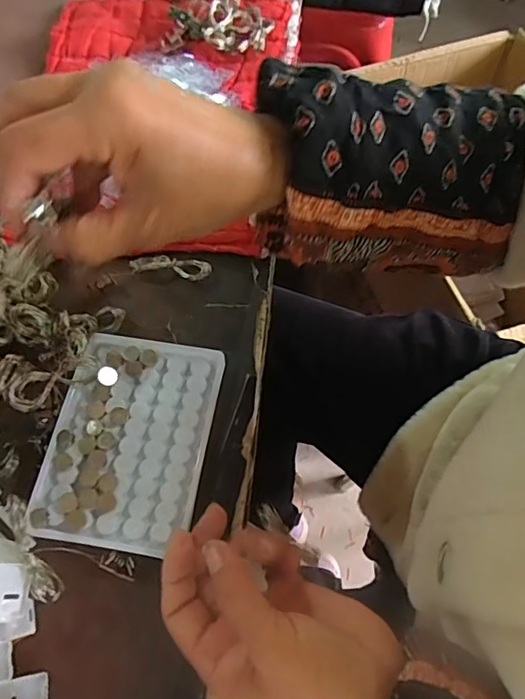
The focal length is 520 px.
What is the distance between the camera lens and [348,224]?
26.3 centimetres

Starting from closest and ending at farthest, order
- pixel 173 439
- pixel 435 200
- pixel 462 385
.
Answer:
1. pixel 435 200
2. pixel 173 439
3. pixel 462 385

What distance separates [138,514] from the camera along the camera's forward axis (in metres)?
0.308

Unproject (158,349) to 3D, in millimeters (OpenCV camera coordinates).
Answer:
(-69, 0, 348)

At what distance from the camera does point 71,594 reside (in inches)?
12.16

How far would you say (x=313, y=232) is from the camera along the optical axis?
0.262m

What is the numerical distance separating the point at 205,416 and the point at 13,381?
0.120 meters

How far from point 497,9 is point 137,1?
5.215ft

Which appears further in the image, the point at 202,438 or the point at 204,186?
the point at 202,438

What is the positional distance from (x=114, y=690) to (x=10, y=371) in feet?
0.628

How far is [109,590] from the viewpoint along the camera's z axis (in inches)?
12.20

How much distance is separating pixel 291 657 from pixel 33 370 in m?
0.221

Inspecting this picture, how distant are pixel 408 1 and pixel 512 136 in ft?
2.448

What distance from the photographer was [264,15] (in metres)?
0.509

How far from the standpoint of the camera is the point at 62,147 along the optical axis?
0.210m

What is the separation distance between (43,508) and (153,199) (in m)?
0.195

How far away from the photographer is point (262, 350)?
37.0 centimetres

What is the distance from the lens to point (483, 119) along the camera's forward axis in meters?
0.285

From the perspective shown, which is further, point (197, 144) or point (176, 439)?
point (176, 439)

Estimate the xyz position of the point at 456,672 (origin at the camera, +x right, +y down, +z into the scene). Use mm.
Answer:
(94, 156, 253)

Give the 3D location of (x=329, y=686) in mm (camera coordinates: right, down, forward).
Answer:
(30, 150, 232)

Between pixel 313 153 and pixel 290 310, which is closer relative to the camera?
pixel 313 153

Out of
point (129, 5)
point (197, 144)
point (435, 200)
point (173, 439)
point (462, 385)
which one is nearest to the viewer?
point (197, 144)
